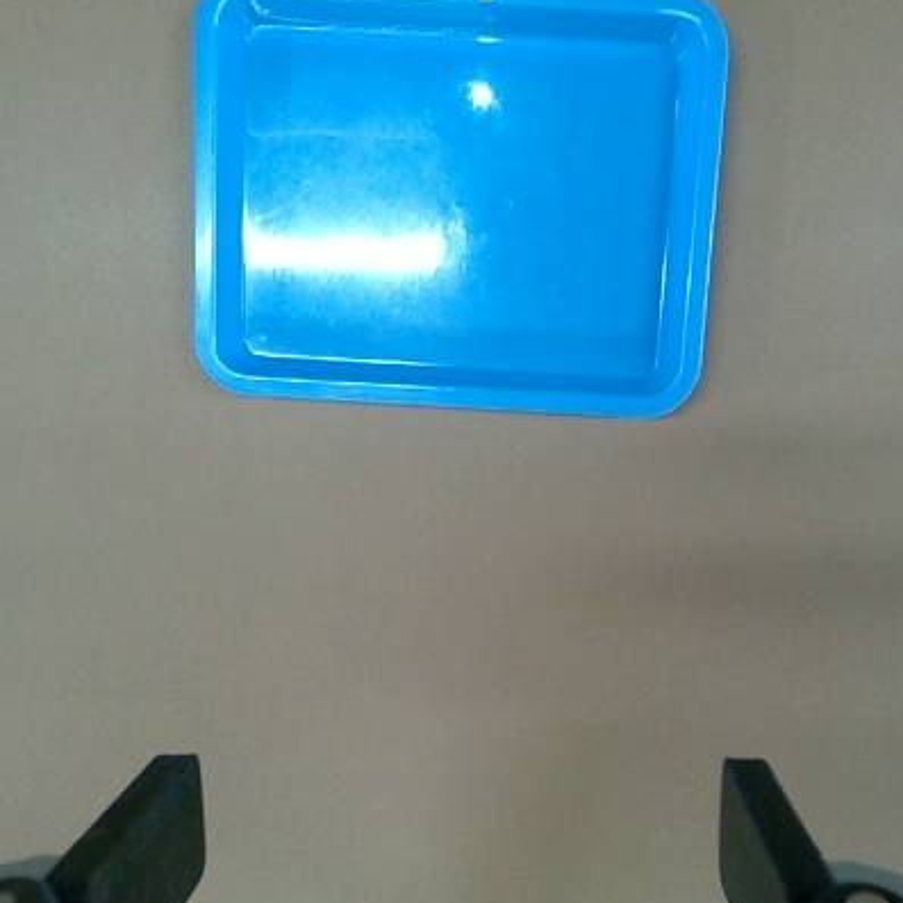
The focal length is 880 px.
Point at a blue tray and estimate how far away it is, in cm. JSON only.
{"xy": [456, 174], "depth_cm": 58.5}
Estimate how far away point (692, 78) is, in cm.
56.1
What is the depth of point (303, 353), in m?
0.606
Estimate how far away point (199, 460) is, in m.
0.619
